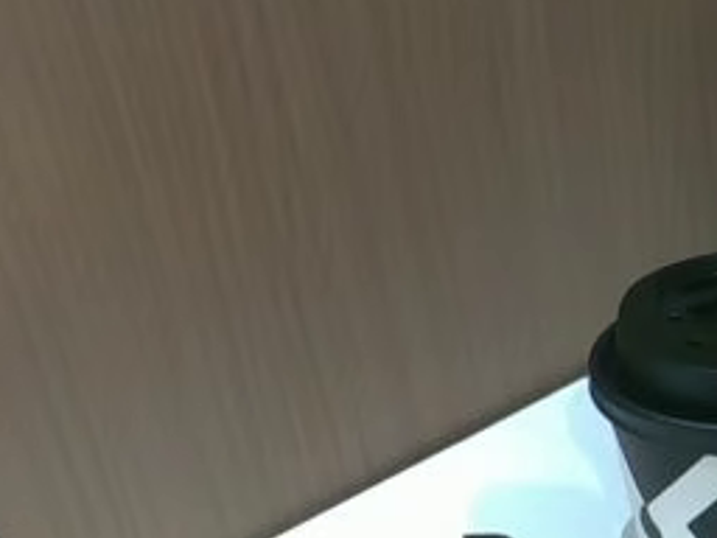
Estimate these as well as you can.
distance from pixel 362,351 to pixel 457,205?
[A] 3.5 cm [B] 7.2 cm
[B]
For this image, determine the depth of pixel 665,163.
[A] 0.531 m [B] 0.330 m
[A]
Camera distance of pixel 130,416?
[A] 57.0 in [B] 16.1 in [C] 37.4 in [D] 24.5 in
[B]
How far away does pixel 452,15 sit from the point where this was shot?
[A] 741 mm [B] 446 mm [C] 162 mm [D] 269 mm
[B]
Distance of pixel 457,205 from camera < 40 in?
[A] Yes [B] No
[A]
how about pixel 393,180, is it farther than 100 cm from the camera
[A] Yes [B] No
[B]
